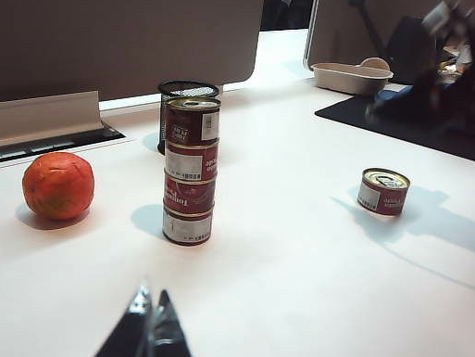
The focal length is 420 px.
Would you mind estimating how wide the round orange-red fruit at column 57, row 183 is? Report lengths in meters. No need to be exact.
0.07
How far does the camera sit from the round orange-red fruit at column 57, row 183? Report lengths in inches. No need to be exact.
17
